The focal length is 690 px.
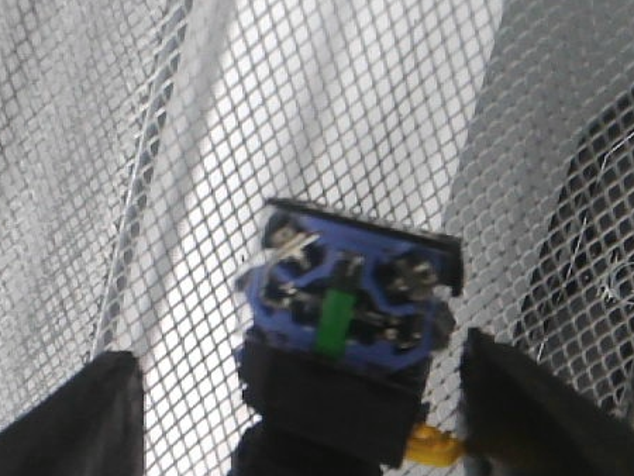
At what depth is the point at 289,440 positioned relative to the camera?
4.85 inches

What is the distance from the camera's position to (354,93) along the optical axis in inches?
9.09

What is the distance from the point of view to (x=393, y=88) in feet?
0.754

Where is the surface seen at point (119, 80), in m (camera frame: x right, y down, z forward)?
(-0.067, -0.053, 0.234)

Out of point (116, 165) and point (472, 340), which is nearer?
point (472, 340)

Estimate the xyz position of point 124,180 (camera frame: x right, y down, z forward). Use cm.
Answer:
(-6.7, -2.0, 24.0)

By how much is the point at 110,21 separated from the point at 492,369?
0.183 m

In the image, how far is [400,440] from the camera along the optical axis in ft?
0.386

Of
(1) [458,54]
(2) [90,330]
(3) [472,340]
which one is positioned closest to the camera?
(3) [472,340]

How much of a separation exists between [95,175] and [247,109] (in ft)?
0.189

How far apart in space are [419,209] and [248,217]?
59mm

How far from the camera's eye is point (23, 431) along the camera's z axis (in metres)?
0.082

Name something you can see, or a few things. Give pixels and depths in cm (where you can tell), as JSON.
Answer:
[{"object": "mesh", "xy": [20, 137]}, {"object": "button", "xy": [343, 392], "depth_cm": 11.9}]

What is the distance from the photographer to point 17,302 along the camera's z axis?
0.243m

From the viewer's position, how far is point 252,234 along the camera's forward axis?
24.1 centimetres

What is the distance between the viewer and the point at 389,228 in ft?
0.399

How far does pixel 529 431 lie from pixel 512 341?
0.523 ft
